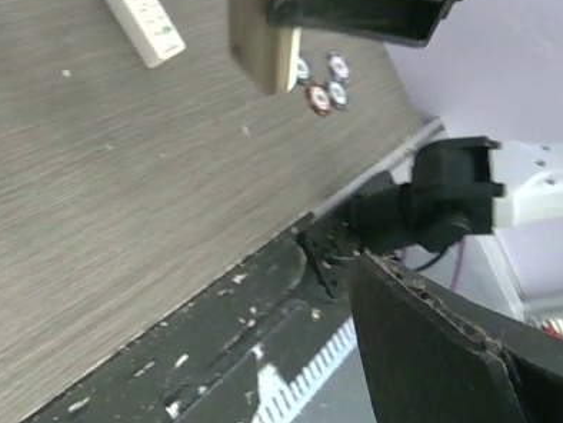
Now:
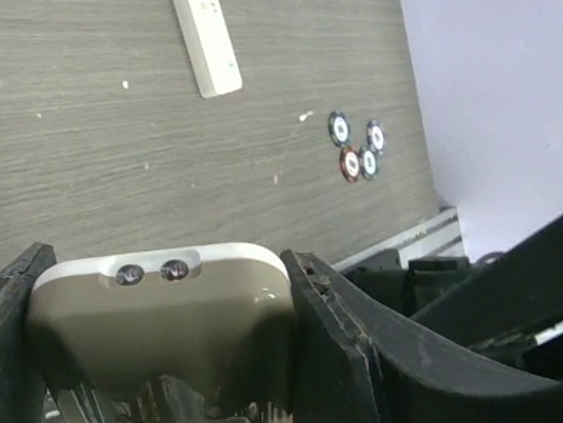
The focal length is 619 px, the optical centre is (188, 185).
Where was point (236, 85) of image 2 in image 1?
[179, 48]
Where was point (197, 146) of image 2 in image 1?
[156, 116]
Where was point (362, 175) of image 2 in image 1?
[333, 106]
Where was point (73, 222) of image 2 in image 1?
[48, 217]
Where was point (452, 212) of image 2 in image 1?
[436, 122]
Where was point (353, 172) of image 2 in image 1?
[324, 105]
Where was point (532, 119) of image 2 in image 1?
[487, 8]
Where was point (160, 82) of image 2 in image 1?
[102, 62]
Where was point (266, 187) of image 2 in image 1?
[237, 140]
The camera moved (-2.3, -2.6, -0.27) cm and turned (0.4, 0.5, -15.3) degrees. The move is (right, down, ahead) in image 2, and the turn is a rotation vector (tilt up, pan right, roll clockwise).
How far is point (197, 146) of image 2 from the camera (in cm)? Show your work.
Match in image 1: (156, 116)
Lens distortion: small
Corrected for the turn = (156, 116) rotated by (-0.4, -0.5, 15.3) degrees = (169, 114)
Shift in y = 114 − 146 = -32 px
Pixels from centre = 114 − 185 = -71 px
Depth = (focal length × move down − pixels from centre × move ahead) ÷ shift = (619 × (-2.6) − (-71) × (-0.27)) ÷ (-32) = (-1609.4 − 19.17) ÷ (-32) = -1628.57 ÷ (-32) = 50.9 cm
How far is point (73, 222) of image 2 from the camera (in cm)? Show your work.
Match in image 1: (48, 217)
Lens distortion: small
Corrected for the turn = (48, 217) rotated by (-0.4, -0.5, 15.3) degrees = (38, 182)
Shift in y = 182 − 222 = -40 px
Pixels from centre = 182 − 185 = -3 px
Depth = (focal length × move down − pixels from centre × move ahead) ÷ shift = (619 × (-2.6) − (-3) × (-0.27)) ÷ (-40) = (-1609.4 − 0.81) ÷ (-40) = -1610.21 ÷ (-40) = 40.3 cm
